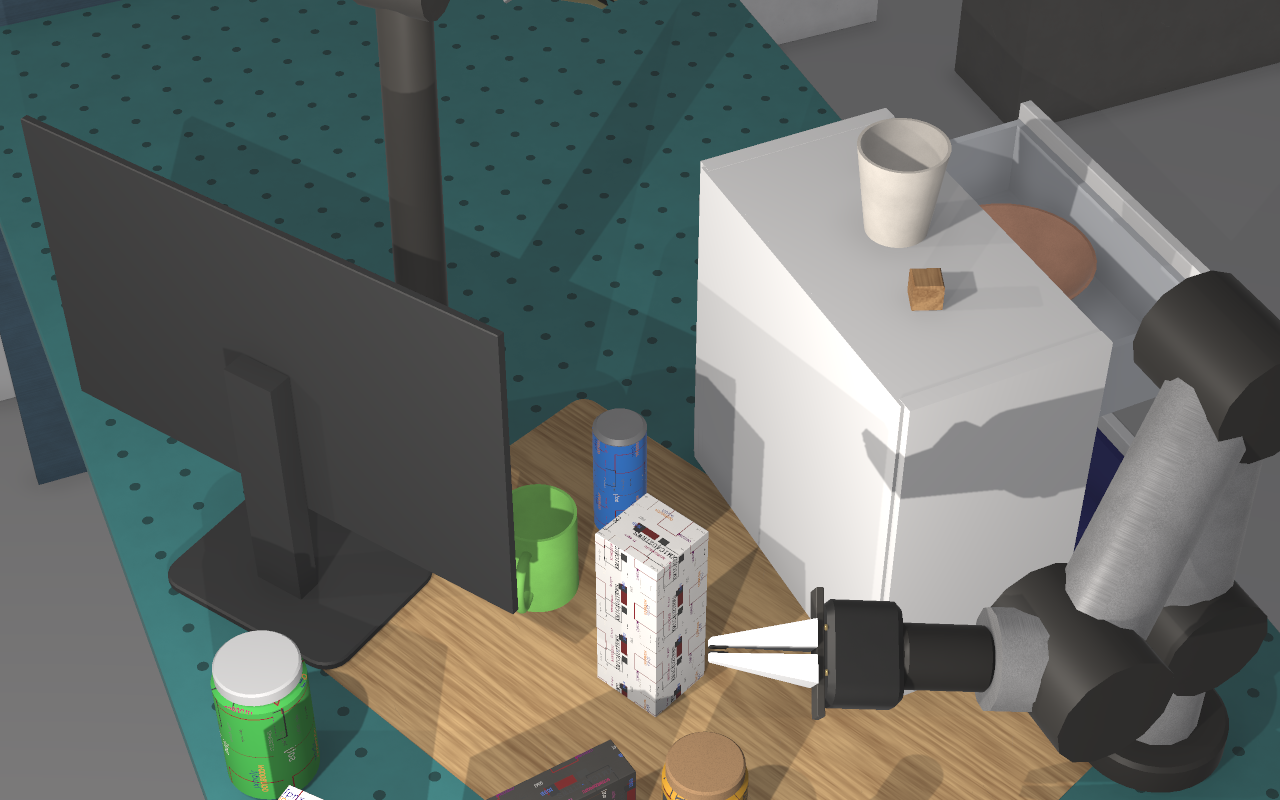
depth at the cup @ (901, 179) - 1.92 m
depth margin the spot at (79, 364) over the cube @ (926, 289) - 0.30 m
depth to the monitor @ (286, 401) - 2.01 m
